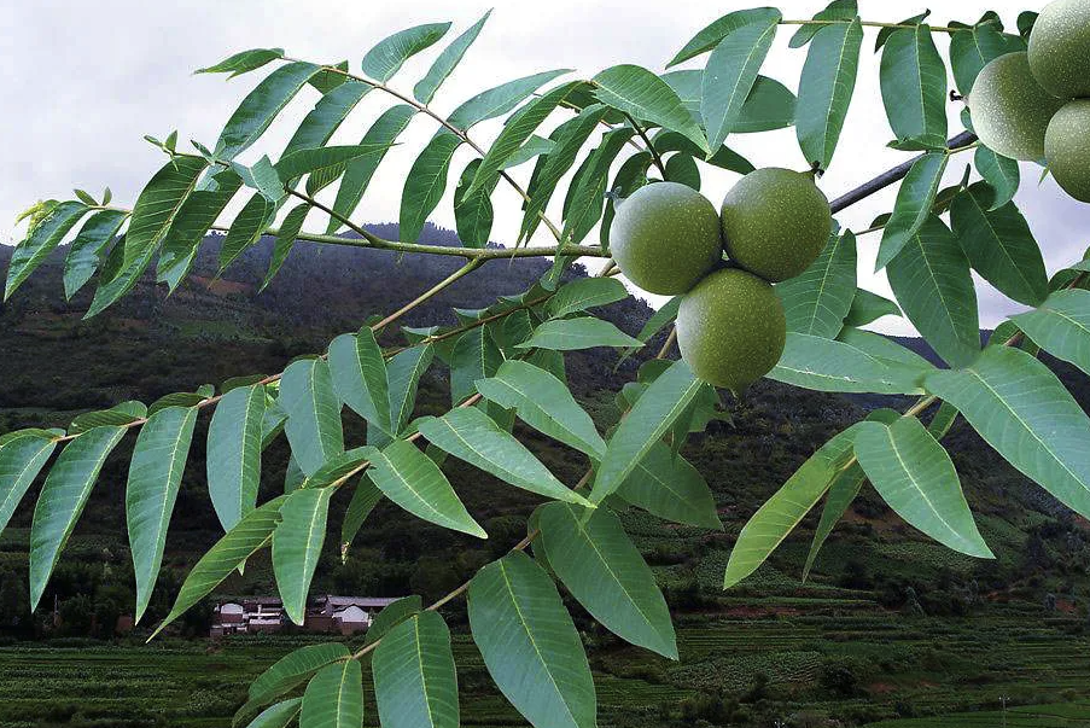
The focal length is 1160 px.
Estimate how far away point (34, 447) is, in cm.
57.4
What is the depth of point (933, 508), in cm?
39.3
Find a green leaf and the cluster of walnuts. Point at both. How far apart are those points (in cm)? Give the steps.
Green leaf: pixel (155, 491), depth ≈ 50.9 cm
Cluster of walnuts: pixel (713, 286), depth ≈ 39.2 cm
Offset in the image plane ≈ 24.3 cm
Depth offset = 50.9 − 39.2 = 11.7 cm
Distance = √(offset in the image plane² + depth offset²) = √(24.3² + 11.7²) = 27.0 cm
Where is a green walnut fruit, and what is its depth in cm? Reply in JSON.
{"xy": [732, 328], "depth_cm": 38.5}
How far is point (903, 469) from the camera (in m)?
0.42
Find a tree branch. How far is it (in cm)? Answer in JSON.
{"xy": [892, 175], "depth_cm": 51.3}
